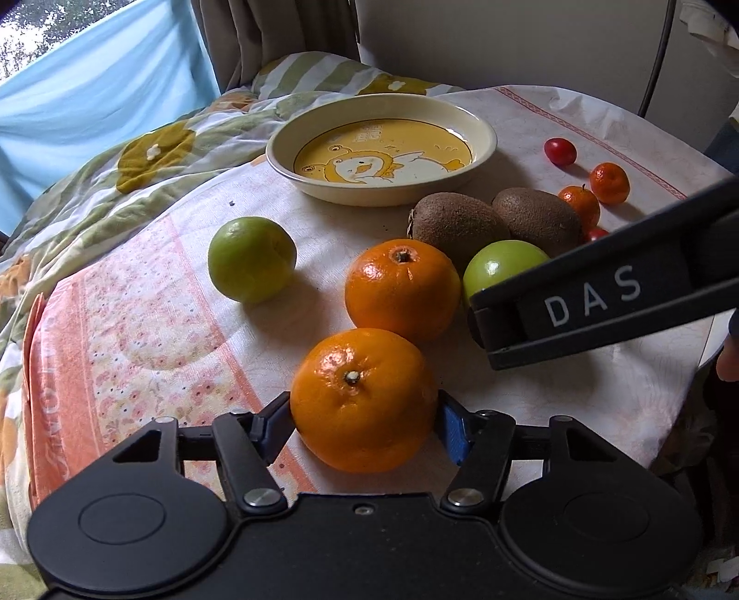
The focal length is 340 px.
Q1. Am I right that the spot at [152, 363] is closer to the camera than the spot at [365, 261], or not?
A1. No.

Q2. What's the depth to the spot at [427, 274]? Answer in cm.
A2. Approx. 16.0 centimeters.

Q3. Camera distance of the spot at [154, 286]? Answer in cm.
A3. Approx. 23.4 centimeters.

Q4. Give the depth of the spot at [80, 200] relative to the camera. Answer in cm.
A4. Approx. 70.3 centimeters.

Q5. Depth estimate for the spot at [636, 353], please. Answer in cm.
A5. Approx. 16.3 centimeters.

